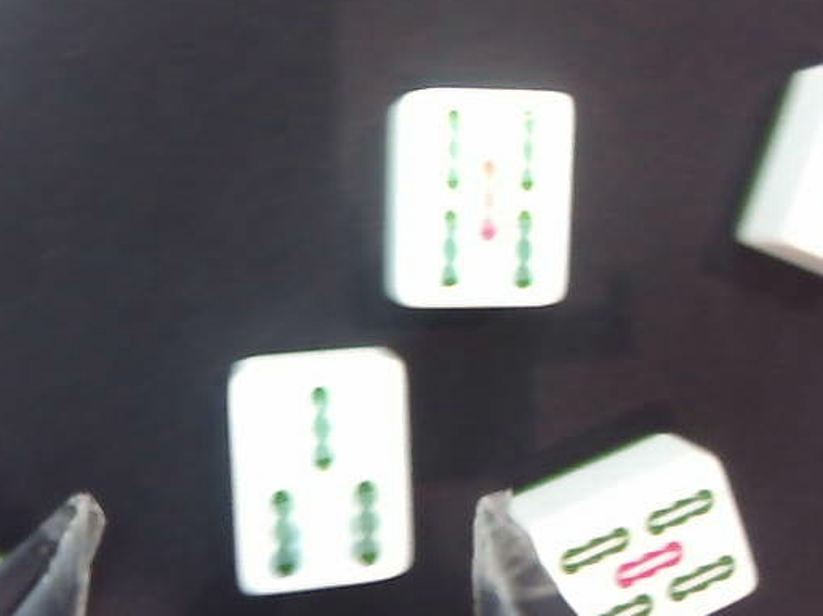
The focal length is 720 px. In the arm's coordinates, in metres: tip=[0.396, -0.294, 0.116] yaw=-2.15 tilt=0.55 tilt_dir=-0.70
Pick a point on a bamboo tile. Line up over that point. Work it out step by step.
Bamboo tile: at (322, 468)
Spot straight below the gripper: (284, 448)
Error right in the image ≈ 0.007 m
Error up in the image ≈ -0.004 m
Image right, in the arm's axes = (cos(yaw), sin(yaw)) = (cos(-2.15), sin(-2.15)) = (-0.547, -0.837)
Image up, in the arm's axes = (-sin(yaw), cos(yaw)) = (0.837, -0.547)
Move = error right * image right + error up * image up = 0.007 * (-0.547, -0.837) + (-0.004) * (0.837, -0.547) = (-0.007, -0.004) m
Target = tip + move = (0.396, -0.294) + (-0.007, -0.004) = (0.389, -0.298) m
Distance to move = sqrt((-0.007)^2 + (-0.004)^2) = 0.008 m
Already lined up (within 0.02 m)? 0.008 < 0.02, so yes
